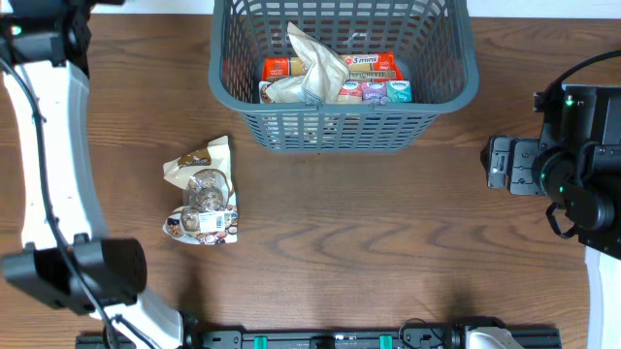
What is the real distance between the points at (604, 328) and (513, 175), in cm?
19.8
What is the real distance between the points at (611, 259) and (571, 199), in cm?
5.7
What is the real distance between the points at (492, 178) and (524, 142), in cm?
6.4
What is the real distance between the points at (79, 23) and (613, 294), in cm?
57.0
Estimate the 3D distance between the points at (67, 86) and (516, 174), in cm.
50.2
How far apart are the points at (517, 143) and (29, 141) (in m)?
0.522
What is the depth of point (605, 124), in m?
0.383
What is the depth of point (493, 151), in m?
0.546
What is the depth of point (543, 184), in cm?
48.2
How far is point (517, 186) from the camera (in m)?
0.530
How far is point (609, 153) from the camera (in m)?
0.389
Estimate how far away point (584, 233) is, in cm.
38.7
